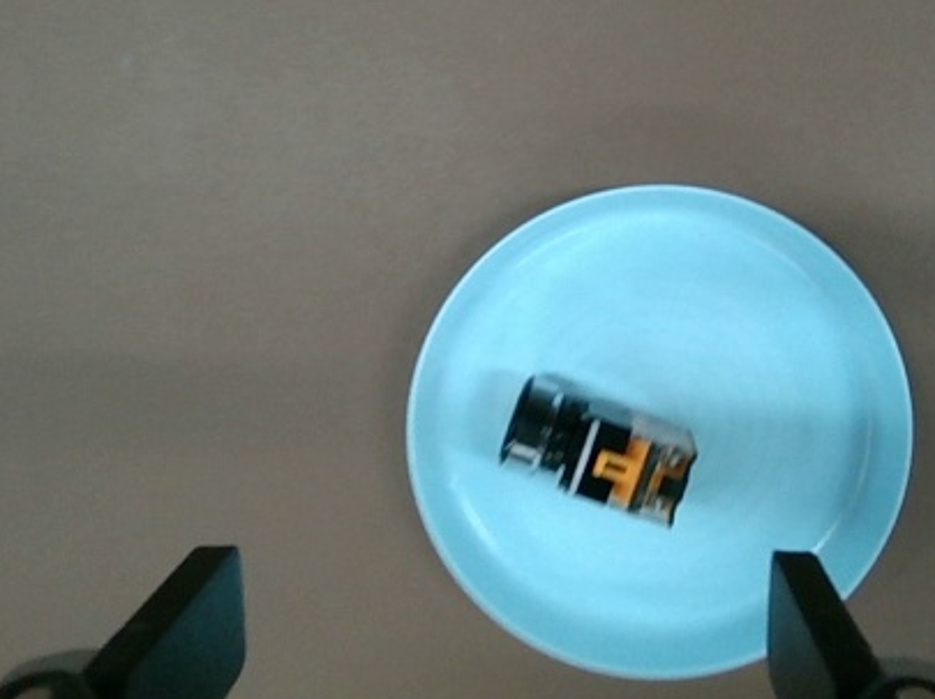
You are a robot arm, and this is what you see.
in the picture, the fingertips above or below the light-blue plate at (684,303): below
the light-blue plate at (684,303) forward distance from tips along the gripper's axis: 180 mm
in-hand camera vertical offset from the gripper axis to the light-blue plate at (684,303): up: 31 mm
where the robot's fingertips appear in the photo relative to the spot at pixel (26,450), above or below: below
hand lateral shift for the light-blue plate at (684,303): right: 57 mm
